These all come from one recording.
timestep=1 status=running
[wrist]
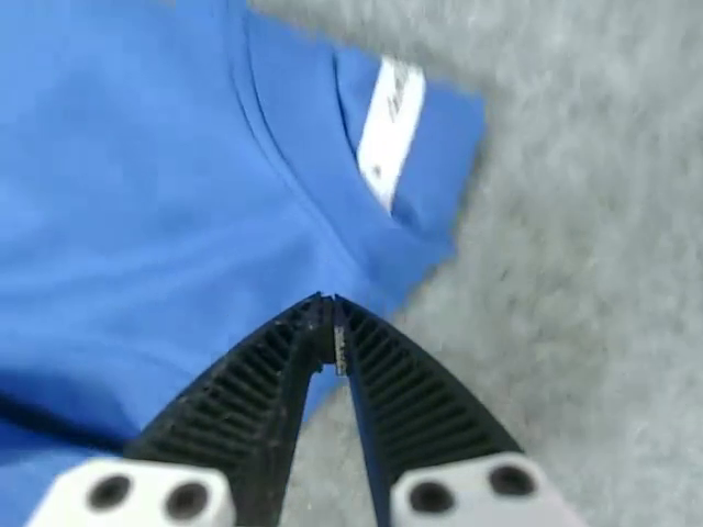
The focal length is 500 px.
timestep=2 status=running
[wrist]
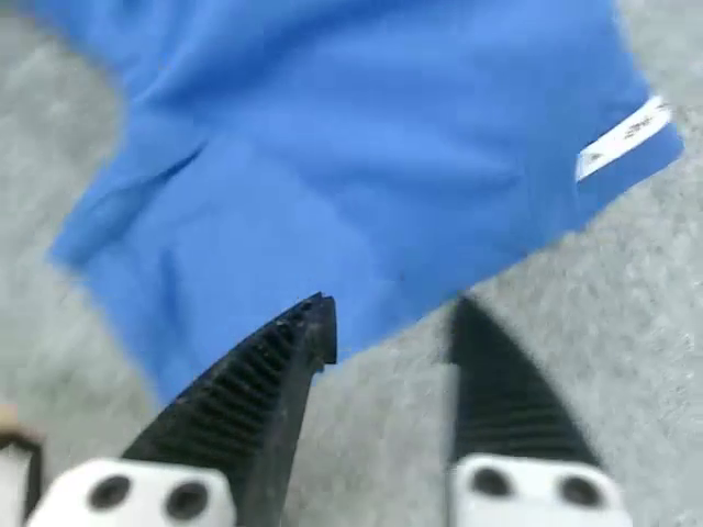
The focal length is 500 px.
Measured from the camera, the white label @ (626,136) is 220 millimetres away.
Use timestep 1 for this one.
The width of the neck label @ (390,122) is 14 millimetres.
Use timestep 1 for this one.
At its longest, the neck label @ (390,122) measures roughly 35 millimetres.
